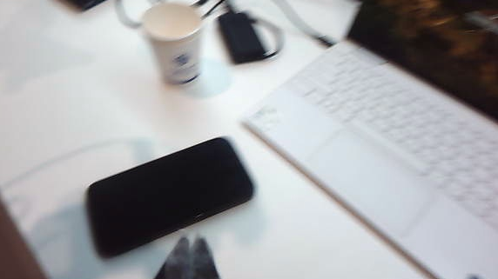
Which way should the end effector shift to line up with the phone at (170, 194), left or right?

Left

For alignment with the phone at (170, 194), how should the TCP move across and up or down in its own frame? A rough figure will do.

Left by 5cm, then down by 22cm

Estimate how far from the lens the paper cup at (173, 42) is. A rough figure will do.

44cm

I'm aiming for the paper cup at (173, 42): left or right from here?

Left

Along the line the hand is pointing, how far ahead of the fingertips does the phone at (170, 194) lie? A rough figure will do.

22cm

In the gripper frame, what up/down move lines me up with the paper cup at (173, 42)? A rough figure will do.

Down by 10cm

